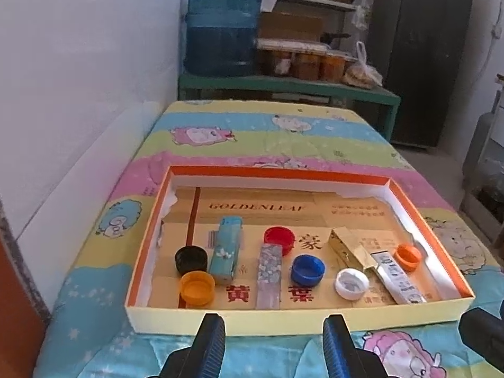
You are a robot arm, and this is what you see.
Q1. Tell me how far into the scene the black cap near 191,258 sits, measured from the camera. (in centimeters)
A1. 29 cm, roughly.

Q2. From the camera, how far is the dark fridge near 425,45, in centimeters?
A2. Looks like 174 cm.

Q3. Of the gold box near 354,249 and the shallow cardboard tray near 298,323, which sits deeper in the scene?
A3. The gold box is the more distant one.

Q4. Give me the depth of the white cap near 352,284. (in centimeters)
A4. It's 30 cm away.

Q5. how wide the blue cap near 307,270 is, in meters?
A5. The blue cap near 307,270: about 0.03 m.

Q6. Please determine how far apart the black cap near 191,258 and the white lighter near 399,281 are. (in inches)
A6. My estimate is 8 in.

